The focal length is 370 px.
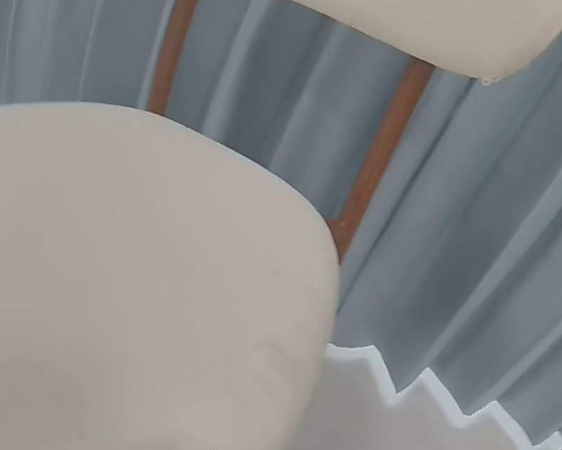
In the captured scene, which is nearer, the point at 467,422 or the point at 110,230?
the point at 110,230

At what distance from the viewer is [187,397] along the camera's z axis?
6.37 inches

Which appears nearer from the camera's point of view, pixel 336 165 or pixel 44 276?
pixel 44 276

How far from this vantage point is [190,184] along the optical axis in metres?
0.327

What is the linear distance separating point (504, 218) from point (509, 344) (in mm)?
291

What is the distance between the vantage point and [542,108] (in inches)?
19.75

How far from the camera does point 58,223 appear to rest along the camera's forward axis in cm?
23.3

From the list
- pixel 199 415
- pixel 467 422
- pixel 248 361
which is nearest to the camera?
pixel 199 415

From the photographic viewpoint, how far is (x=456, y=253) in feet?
2.116

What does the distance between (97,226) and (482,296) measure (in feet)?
1.938

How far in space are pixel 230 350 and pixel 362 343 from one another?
674 millimetres

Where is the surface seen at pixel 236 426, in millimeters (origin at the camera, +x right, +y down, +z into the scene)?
(-24, 92, 157)

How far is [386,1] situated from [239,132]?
46.3cm

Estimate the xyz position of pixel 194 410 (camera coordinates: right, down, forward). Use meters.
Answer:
(-0.043, 0.083, 0.157)

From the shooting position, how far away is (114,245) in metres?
0.233

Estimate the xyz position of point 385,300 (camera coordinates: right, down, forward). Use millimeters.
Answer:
(211, 153, 718)

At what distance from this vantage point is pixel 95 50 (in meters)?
0.797

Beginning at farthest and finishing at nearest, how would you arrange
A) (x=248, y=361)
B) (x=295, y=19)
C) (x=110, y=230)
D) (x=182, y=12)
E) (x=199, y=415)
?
(x=295, y=19) > (x=182, y=12) > (x=110, y=230) > (x=248, y=361) > (x=199, y=415)

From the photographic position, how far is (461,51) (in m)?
0.263

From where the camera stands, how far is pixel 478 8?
0.236 m

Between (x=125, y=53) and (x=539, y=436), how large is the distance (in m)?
1.329

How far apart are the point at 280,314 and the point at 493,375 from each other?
66.7cm
